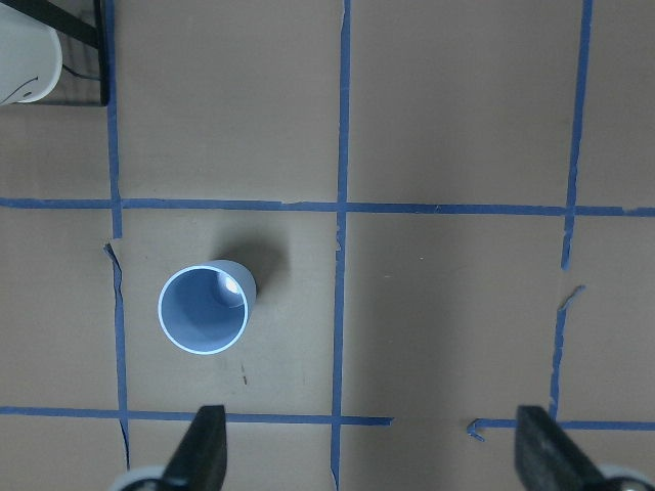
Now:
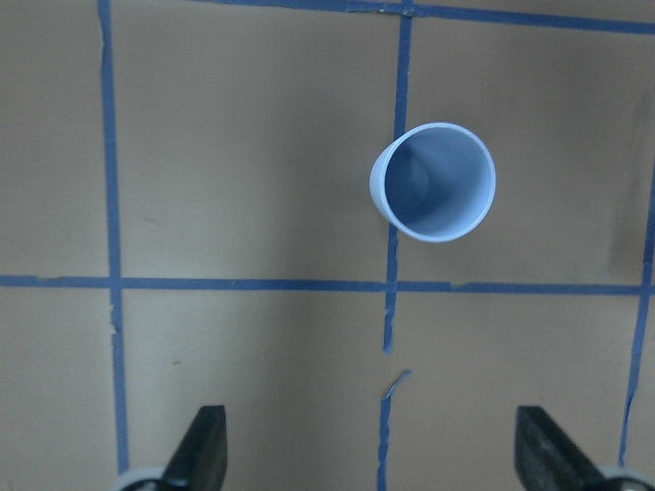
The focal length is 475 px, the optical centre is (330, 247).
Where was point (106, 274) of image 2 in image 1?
[335, 200]
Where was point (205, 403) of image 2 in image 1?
[408, 310]
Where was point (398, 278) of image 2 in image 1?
[577, 203]
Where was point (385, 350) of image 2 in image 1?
[562, 267]
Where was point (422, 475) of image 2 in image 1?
[592, 380]
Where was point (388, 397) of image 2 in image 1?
[564, 309]
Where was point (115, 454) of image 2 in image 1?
[333, 351]
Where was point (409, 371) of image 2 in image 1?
[584, 287]
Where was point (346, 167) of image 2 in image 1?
[535, 108]
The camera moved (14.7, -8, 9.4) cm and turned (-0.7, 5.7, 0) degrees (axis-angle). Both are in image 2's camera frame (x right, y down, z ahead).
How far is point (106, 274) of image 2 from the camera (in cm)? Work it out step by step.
In image 1: (335, 200)
Lens distortion: small
Corrected for the turn = (335, 200) rotated by (0.7, -5.7, 0) degrees = (288, 194)
Disparity in x = 288 − 106 = 182 px
Pixels from centre = 288 − 330 = -42 px
Depth = (focal length × move right − pixels from centre × move ahead) / disparity = (475 × 14.7 − (-42) × 9.4) / 182 = (6982.5 − (-394.8)) / 182 = 7377.3 / 182 = 40.5 cm
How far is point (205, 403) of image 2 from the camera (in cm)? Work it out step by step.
In image 1: (408, 310)
Lens distortion: small
Corrected for the turn = (408, 310) rotated by (0.7, -5.7, 0) degrees = (360, 303)
Disparity in x = 360 − 205 = 155 px
Pixels from centre = 360 − 330 = 30 px
Depth = (focal length × move right − pixels from centre × move ahead) / disparity = (475 × 14.7 − 30 × 9.4) / 155 = (6982.5 − 282) / 155 = 6700.5 / 155 = 43.2 cm
